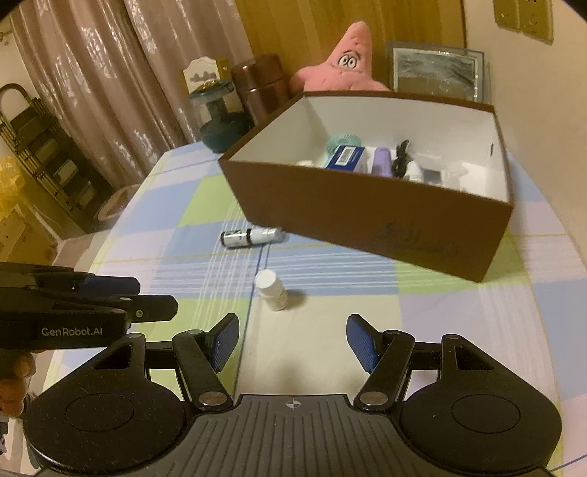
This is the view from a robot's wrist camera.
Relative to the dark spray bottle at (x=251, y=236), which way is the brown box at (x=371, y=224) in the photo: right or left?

Right.

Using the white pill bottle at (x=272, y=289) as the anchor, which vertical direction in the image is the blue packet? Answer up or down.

Up.

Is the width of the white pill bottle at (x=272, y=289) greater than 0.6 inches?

Yes.

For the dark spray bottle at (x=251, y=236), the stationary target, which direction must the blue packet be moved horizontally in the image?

Left.

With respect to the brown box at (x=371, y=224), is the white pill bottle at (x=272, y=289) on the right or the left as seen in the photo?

Left.

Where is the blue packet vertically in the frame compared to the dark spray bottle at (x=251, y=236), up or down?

Up.

